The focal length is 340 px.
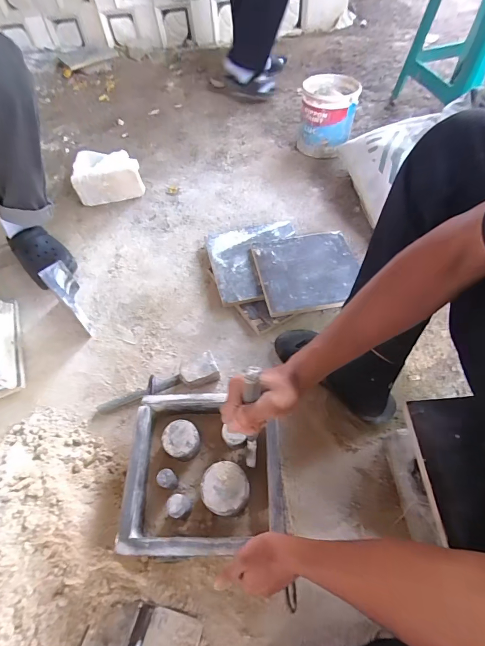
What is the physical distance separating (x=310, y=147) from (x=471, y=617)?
4.009 feet

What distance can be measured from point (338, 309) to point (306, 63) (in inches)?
53.55

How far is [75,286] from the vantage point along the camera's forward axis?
32.87 inches

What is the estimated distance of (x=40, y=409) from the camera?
71.2 cm

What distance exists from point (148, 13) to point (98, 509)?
6.631 ft

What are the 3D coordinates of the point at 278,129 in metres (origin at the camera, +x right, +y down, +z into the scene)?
(0.135, -0.732, 1.292)

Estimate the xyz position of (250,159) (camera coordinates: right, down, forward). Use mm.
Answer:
(26, -564, 1176)

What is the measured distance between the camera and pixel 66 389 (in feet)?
2.430

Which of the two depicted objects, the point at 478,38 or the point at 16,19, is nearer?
the point at 478,38

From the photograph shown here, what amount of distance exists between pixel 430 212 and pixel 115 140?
122.4cm

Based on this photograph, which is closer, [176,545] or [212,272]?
[176,545]

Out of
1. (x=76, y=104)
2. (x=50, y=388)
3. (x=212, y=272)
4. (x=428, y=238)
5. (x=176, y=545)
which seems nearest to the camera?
(x=428, y=238)

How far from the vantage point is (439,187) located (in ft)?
1.470

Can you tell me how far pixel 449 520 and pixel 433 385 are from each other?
0.327 metres

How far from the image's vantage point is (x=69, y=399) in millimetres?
728

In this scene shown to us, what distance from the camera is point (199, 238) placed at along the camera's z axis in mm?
969

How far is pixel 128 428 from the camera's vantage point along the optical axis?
27.43 inches

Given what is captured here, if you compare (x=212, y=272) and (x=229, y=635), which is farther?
(x=212, y=272)

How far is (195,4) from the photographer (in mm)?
1526

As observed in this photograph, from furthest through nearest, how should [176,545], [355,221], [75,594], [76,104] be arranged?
[76,104] → [355,221] → [75,594] → [176,545]

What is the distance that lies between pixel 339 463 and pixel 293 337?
26.8cm

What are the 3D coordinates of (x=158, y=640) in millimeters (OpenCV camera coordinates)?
(-127, 477, 509)

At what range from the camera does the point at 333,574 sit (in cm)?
35.5
